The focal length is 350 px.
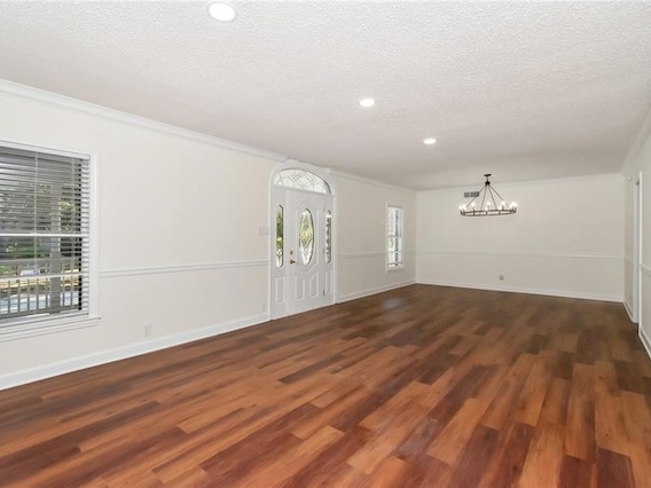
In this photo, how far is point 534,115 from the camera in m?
3.69

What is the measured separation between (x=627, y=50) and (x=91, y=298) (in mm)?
4850

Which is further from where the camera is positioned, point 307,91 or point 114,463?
point 307,91

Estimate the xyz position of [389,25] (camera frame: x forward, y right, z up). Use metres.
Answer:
(2.12, 0.38, 1.31)

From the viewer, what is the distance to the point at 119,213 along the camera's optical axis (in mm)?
3610

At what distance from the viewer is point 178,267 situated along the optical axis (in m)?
4.17

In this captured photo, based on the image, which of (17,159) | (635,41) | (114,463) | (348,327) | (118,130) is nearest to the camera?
(114,463)

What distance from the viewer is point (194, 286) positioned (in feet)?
14.3

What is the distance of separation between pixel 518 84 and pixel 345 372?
296 centimetres

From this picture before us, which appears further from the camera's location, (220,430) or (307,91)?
(307,91)

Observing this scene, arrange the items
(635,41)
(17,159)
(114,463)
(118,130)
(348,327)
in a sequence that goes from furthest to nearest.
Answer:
(348,327) > (118,130) > (17,159) > (635,41) > (114,463)

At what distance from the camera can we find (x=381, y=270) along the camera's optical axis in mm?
8297

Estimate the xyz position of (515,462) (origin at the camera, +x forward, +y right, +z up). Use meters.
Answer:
(2.12, 1.11, -1.28)

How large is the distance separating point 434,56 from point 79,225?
138 inches

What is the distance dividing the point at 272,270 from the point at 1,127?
3540mm

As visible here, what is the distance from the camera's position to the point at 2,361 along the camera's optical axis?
2.88m

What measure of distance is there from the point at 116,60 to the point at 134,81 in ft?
1.20

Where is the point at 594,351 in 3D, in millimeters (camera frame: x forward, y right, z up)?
(4194, 3091, -1237)

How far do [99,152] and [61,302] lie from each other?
1.53 metres

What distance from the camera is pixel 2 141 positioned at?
113 inches

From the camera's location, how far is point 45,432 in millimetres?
2282

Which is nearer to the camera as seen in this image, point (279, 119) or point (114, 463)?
point (114, 463)

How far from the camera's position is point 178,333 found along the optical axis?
13.7ft
